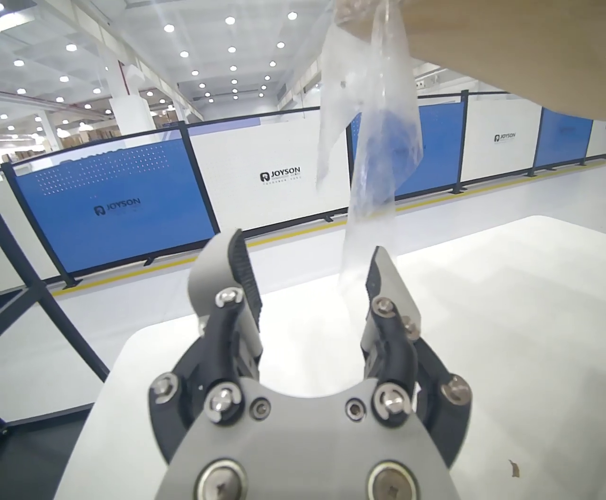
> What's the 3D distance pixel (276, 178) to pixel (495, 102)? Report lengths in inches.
Straight line: 105.7 inches.
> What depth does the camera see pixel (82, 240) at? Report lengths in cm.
It's about 191.6 centimetres away.
